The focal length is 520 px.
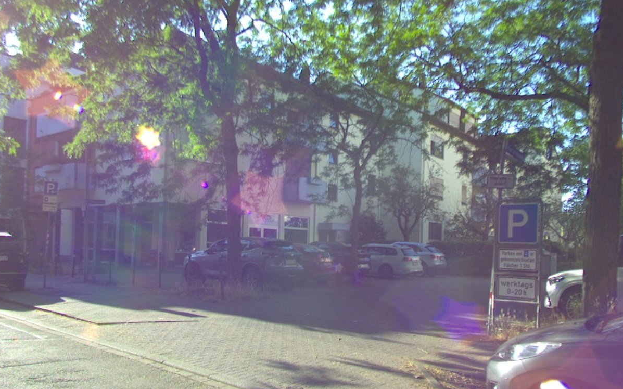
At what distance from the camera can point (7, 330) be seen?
31.6 feet

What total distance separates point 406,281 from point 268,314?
36.0 feet

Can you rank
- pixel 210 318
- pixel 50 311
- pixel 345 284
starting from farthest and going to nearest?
pixel 345 284
pixel 50 311
pixel 210 318

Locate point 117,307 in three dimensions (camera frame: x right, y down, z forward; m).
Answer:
(-4.92, 2.79, 12.83)

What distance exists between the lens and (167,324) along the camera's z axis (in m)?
10.3

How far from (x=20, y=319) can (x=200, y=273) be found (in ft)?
19.2

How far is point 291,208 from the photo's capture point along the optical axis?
27.8m

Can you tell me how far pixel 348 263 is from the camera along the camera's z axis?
65.2 feet

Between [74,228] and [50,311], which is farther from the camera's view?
[74,228]

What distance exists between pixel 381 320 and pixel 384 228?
78.1 feet

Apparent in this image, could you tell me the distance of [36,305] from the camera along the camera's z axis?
12909 millimetres

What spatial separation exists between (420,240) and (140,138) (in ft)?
73.7

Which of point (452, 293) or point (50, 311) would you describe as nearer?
point (50, 311)

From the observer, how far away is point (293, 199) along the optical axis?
27153 mm

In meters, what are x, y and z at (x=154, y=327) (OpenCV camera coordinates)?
(-3.10, 2.55, 10.01)

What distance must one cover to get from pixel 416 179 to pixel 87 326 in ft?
87.7

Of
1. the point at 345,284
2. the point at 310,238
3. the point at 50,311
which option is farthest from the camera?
the point at 310,238

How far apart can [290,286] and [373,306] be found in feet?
8.14

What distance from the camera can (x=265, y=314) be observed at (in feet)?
39.2

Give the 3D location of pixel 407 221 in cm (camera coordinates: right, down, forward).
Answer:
(626, 171, 3417)

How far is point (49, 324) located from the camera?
10.5m

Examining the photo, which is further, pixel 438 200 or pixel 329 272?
pixel 438 200

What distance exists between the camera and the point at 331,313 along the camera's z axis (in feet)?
41.1
